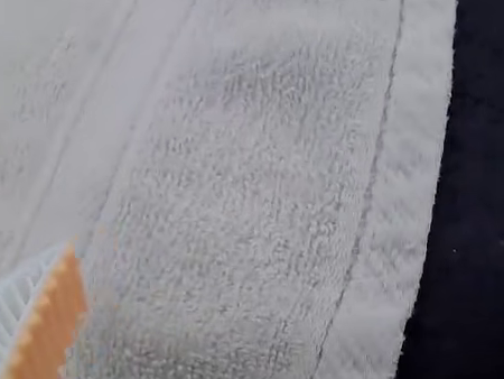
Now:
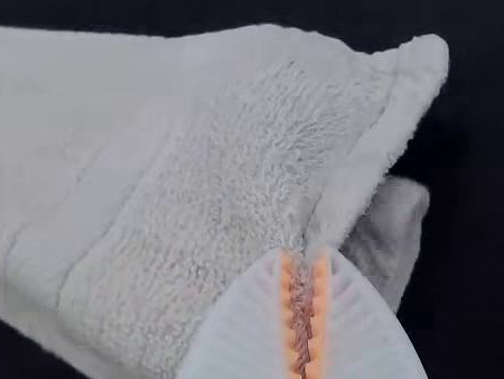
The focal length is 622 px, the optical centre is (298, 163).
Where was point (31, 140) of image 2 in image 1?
out of view
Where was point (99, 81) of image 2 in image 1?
out of view
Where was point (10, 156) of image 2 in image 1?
out of view
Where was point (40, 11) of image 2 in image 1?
out of view
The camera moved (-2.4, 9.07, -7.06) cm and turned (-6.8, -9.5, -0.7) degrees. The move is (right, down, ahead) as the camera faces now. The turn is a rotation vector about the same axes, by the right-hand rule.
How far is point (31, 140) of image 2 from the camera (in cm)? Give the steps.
Same point in image 1: out of view, so can't triangulate
Depth ≈ 20.2 cm
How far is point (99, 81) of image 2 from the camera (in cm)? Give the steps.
Same point in image 1: out of view, so can't triangulate
Depth ≈ 20.6 cm
